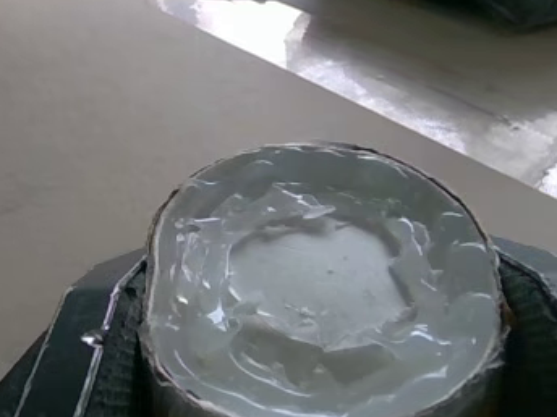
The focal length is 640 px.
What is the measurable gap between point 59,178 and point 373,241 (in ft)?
0.591

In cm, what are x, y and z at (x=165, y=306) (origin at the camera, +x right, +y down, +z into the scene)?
(-1.5, 1.3, 8.4)

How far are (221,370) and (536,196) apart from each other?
0.623 feet

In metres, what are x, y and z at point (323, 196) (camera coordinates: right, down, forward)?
(0.007, -0.002, 0.102)

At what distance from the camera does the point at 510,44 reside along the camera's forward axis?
13.33 inches

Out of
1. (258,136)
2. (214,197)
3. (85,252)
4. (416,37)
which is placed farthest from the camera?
(416,37)

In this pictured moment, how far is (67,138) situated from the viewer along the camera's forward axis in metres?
0.266

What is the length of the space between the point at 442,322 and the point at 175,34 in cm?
29.7

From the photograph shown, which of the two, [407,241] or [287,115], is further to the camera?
[287,115]

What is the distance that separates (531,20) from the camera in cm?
34.2

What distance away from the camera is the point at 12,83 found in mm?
304

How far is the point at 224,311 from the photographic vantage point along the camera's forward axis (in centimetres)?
8.4

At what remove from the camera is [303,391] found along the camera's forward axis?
0.075 metres

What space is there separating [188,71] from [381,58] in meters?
0.097

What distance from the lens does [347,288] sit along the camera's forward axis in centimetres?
8.8

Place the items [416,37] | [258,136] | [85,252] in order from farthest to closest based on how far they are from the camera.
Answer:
1. [416,37]
2. [258,136]
3. [85,252]

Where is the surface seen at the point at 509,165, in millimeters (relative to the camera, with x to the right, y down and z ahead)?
(89, -17, 251)

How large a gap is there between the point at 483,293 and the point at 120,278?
1.89 inches

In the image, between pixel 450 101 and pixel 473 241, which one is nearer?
pixel 473 241

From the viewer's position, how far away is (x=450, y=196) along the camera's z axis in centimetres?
9.9

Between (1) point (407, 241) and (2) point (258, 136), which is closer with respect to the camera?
(1) point (407, 241)

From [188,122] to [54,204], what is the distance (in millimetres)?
72

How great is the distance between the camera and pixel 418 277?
8.9 cm
